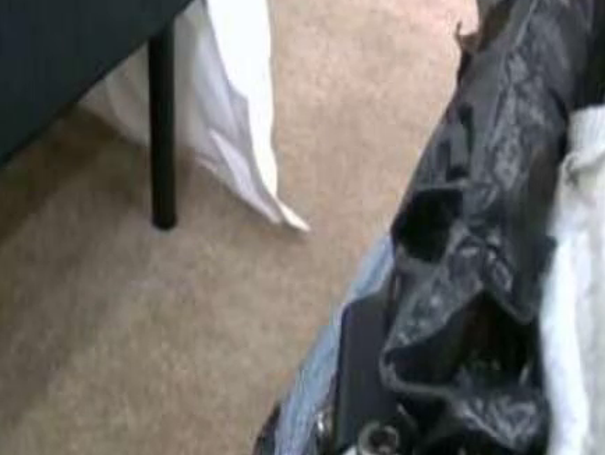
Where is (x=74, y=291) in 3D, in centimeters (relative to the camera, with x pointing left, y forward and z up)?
(21.0, 67.7, -4.6)

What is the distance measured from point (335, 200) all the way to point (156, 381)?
11.26 inches

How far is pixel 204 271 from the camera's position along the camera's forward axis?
2.338 ft

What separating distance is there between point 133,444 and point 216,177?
0.300 metres

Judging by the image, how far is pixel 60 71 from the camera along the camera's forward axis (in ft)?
1.657

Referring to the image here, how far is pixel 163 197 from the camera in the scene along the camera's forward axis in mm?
732

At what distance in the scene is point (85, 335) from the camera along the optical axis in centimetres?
64.3

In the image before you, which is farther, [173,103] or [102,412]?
[173,103]

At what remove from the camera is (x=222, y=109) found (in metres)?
0.720

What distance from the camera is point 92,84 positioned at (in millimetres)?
544

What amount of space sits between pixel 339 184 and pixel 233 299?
0.202 meters

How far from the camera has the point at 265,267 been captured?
72.6cm

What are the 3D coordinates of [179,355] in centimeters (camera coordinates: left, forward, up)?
(10.9, 63.8, -8.8)

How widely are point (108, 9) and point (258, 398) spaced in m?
0.267

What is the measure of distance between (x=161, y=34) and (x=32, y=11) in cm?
18.5

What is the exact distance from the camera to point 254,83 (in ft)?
2.315

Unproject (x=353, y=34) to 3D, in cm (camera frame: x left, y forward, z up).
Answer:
(-8.4, 109.0, 22.5)

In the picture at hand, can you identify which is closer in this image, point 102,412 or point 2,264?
point 102,412

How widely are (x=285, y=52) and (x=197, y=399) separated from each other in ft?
1.697

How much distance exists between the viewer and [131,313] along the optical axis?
0.666 m
